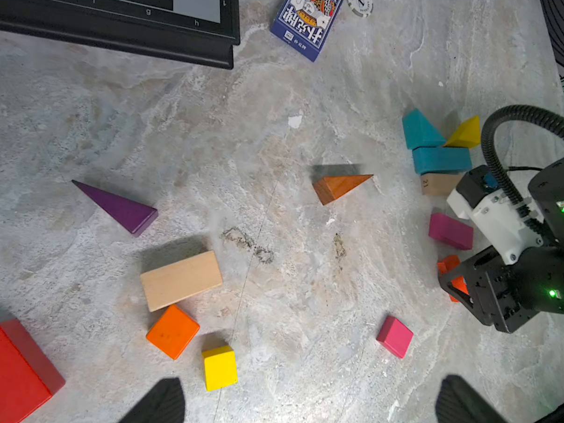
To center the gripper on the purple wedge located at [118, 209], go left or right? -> left
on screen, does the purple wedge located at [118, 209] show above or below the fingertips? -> above
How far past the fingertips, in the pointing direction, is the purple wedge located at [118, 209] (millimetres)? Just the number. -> 158
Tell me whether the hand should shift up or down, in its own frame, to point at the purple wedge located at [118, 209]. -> down
